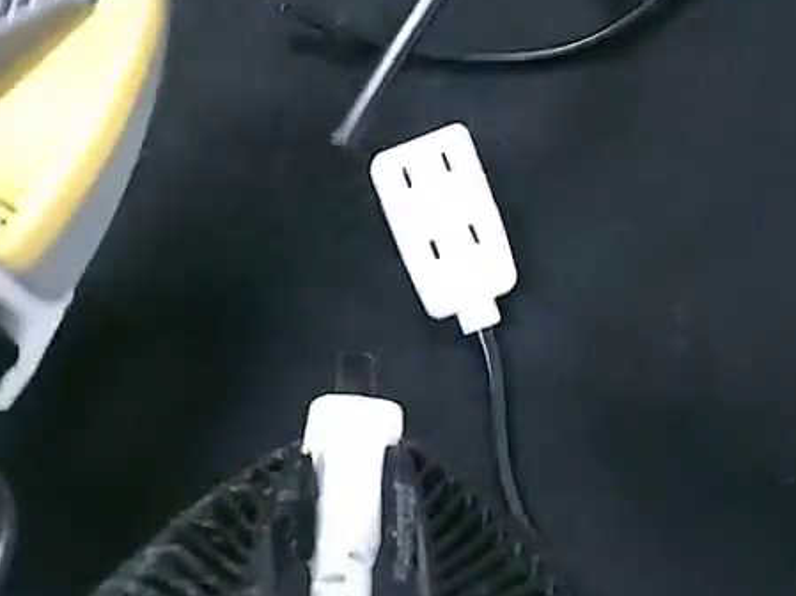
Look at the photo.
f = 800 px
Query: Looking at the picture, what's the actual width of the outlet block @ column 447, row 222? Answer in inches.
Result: 1.2 in.
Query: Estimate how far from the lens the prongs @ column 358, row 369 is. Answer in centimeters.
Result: 14.9 cm.
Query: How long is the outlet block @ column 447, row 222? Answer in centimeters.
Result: 5.6 cm.
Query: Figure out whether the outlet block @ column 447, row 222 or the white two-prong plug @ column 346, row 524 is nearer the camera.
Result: The white two-prong plug.
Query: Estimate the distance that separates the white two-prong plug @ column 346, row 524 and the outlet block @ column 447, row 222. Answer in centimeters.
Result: 11.7 cm.
